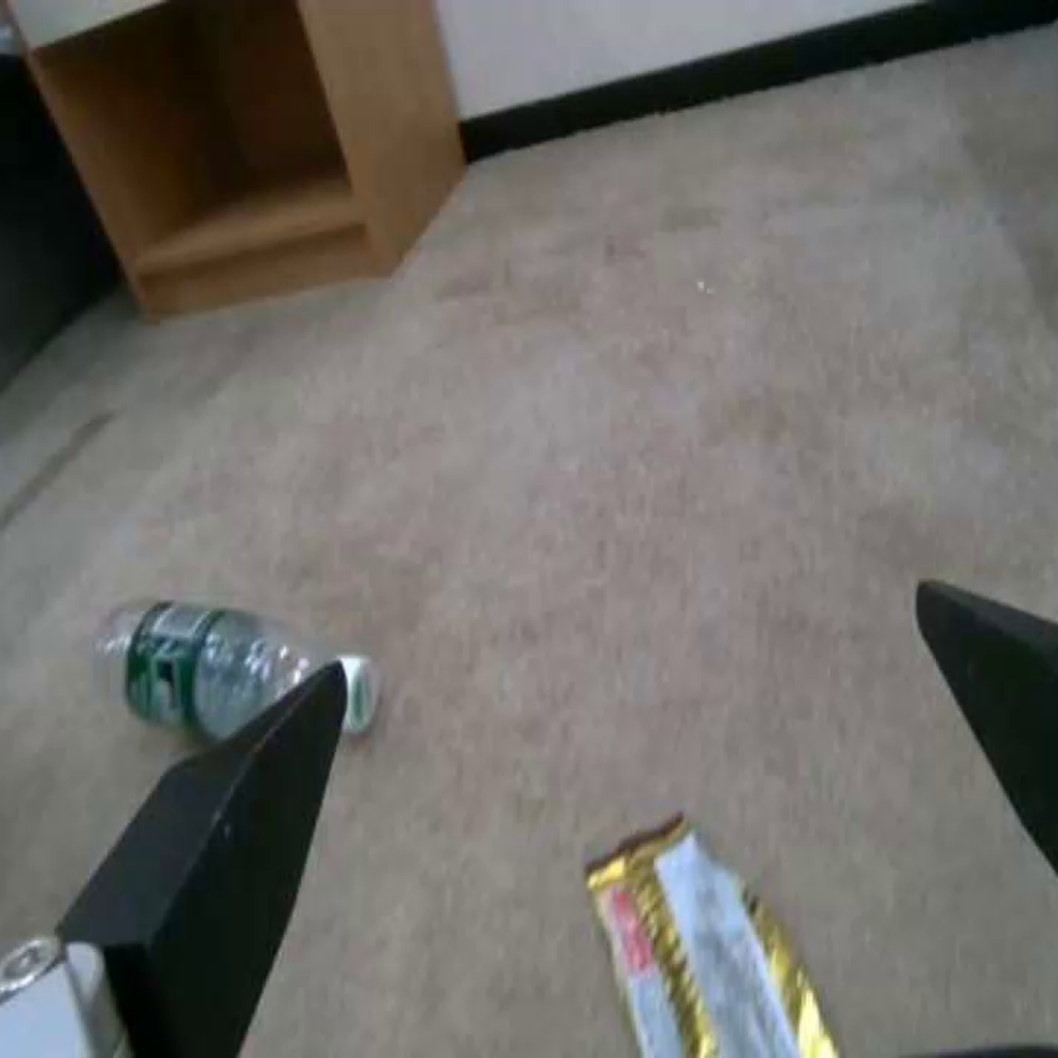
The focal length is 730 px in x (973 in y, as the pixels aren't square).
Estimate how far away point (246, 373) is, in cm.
80.1
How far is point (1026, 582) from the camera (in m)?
0.371
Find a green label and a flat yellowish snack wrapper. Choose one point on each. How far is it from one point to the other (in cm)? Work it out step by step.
Green label: pixel (157, 664), depth: about 40.9 cm
Flat yellowish snack wrapper: pixel (709, 955), depth: about 28.4 cm
Offset across the image: about 30.0 cm
Depth offset = 40.9 - 28.4 = 12.5 cm
Total distance = sqrt(offset across the image^2 + depth offset^2) = sqrt(30.0^2 + 12.5^2) = 32.5 cm
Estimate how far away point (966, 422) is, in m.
0.461
